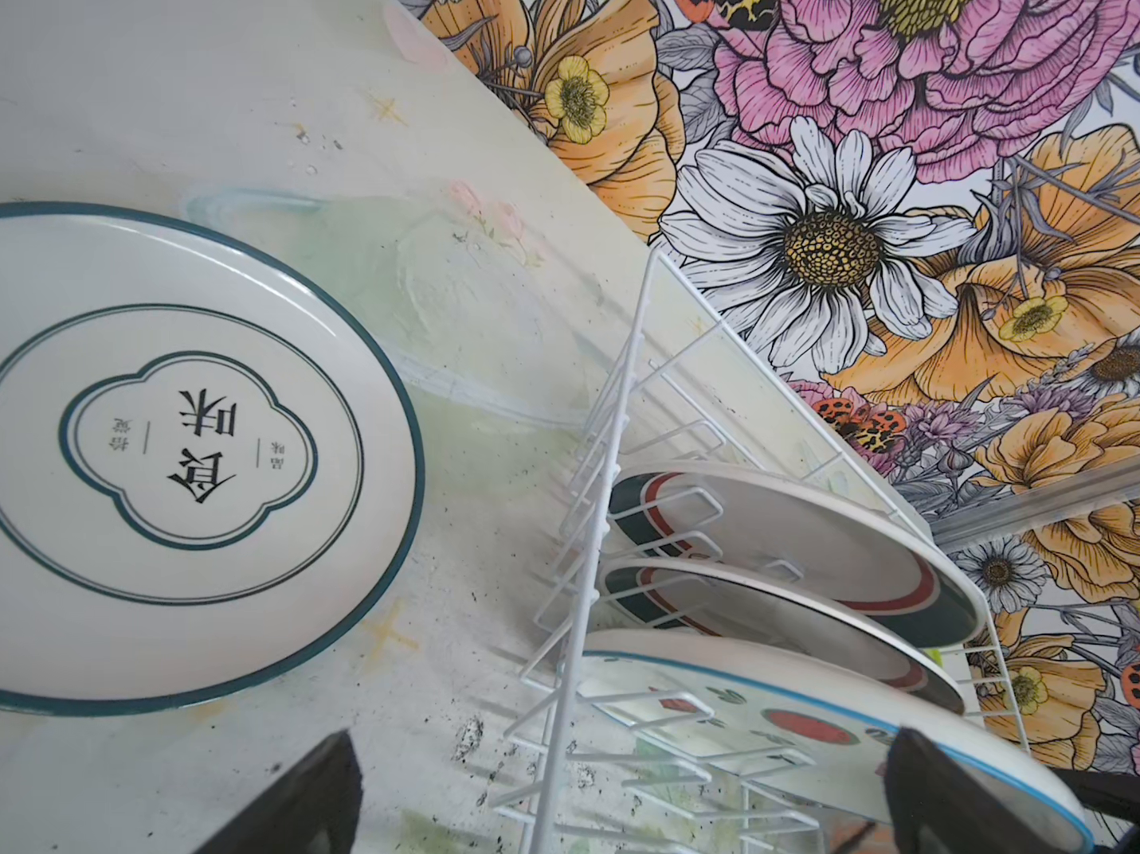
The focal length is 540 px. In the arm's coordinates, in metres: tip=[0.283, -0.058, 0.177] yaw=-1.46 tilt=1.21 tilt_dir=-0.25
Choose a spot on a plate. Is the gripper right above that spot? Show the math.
Plate: pixel (154, 485)
Spot straight below the gripper: (310, 817)
Gap right in the image ≈ -0.084 m
Gap up in the image ≈ 0.094 m
Image right, in the arm's axes = (cos(yaw), sin(yaw)) = (cos(-1.46), sin(-1.46)) = (0.111, -0.994)
Image up, in the arm's axes = (-sin(yaw), cos(yaw)) = (0.994, 0.111)
Move = gap right * image right + gap up * image up = -0.084 * (0.111, -0.994) + 0.094 * (0.994, 0.111) = (0.084, 0.094) m
Target = tip + move = (0.283, -0.058) + (0.084, 0.094) = (0.367, 0.036) m
Length of the move = sqrt(0.084^2 + 0.094^2) = 0.126 m
Lined up (within 0.02 m)? 0.126 >= 0.02, so no
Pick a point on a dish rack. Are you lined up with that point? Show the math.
Dish rack: pixel (653, 395)
Spot straight below the gripper: (310, 817)
Gap right in the image ≈ 0.184 m
Gap up in the image ≈ 0.289 m
Image right, in the arm's axes = (cos(yaw), sin(yaw)) = (cos(-1.46), sin(-1.46)) = (0.111, -0.994)
Image up, in the arm's axes = (-sin(yaw), cos(yaw)) = (0.994, 0.111)
Move = gap right * image right + gap up * image up = 0.184 * (0.111, -0.994) + 0.289 * (0.994, 0.111) = (0.308, -0.151) m
Target = tip + move = (0.283, -0.058) + (0.308, -0.151) = (0.591, -0.209) m
Length of the move = sqrt(0.308^2 + (-0.151)^2) = 0.343 m
Lined up (within 0.02 m)? 0.343 >= 0.02, so no
